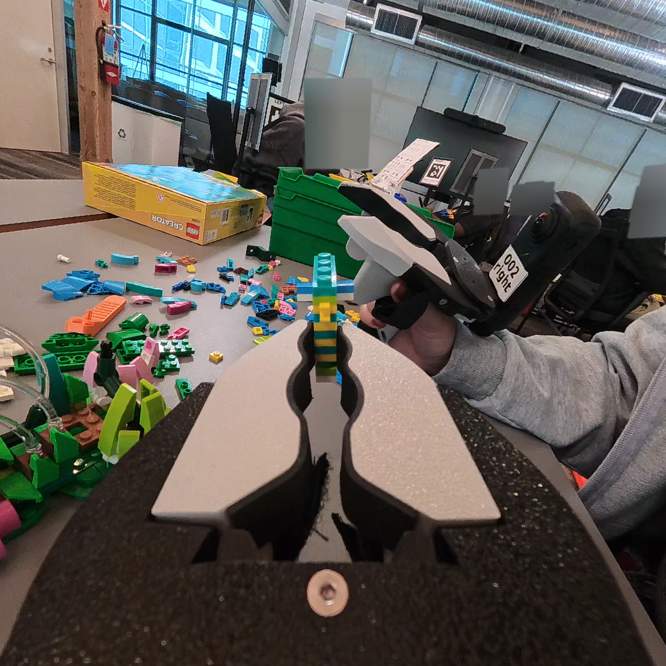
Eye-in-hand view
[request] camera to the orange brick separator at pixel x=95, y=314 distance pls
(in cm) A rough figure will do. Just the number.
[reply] 27
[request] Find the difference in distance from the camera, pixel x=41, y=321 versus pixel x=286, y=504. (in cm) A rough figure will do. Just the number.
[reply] 18
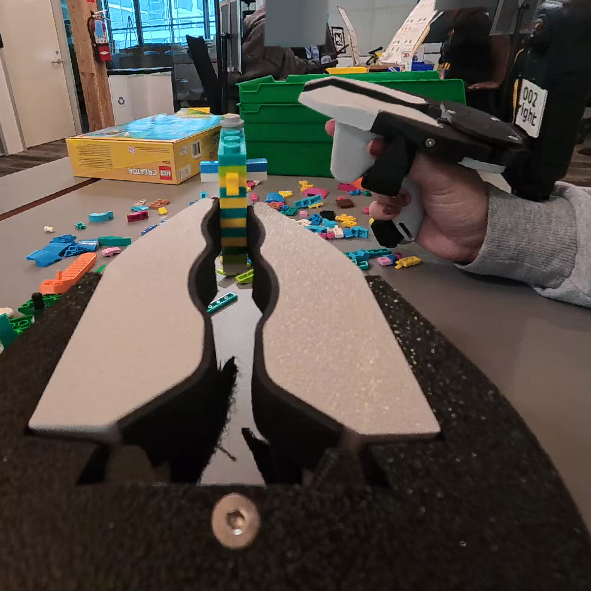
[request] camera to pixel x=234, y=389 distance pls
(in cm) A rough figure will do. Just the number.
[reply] 23
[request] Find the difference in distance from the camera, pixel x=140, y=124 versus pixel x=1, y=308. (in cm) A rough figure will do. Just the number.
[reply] 37
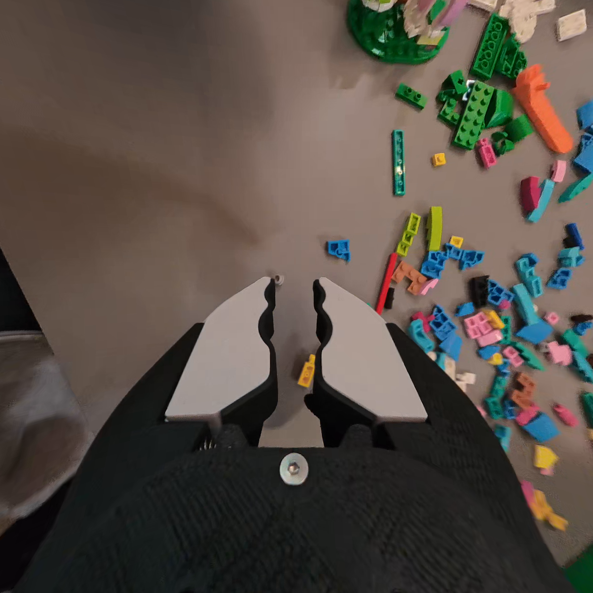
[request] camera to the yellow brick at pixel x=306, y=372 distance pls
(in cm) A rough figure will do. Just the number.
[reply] 17
